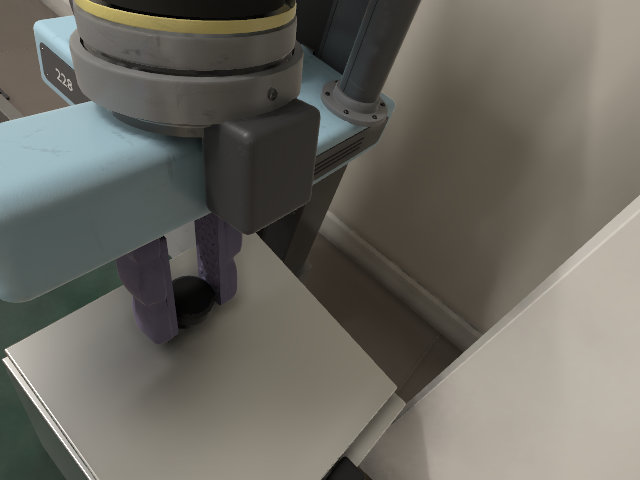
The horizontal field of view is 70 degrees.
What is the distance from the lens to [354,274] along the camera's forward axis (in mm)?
1465

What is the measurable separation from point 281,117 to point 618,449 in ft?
0.63

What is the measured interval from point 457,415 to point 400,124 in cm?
102.1

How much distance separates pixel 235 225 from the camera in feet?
0.47

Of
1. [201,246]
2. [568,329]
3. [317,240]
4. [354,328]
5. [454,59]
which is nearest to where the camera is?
[568,329]

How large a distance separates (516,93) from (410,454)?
893mm

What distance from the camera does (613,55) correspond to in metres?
0.84

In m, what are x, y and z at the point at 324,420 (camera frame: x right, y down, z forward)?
(0.002, 0.085, 0.215)

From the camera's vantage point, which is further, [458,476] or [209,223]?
[458,476]

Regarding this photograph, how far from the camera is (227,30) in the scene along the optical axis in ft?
0.38

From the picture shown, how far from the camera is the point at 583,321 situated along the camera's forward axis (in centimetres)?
17.2

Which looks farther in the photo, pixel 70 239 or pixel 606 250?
pixel 606 250

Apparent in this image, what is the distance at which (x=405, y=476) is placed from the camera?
0.988 feet

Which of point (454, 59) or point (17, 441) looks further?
point (454, 59)

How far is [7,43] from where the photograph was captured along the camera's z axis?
5.595 ft

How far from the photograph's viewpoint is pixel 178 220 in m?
0.14

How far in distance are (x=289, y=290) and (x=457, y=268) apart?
1103 mm

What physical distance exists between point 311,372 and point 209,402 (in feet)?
0.17

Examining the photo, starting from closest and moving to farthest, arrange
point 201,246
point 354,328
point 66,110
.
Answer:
point 66,110 → point 201,246 → point 354,328

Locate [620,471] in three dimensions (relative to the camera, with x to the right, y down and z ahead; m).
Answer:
(0.128, 0.099, 0.194)

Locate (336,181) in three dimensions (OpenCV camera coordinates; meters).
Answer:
(0.031, -0.111, 0.864)

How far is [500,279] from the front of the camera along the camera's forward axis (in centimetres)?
120.6

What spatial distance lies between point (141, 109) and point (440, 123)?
3.514 feet
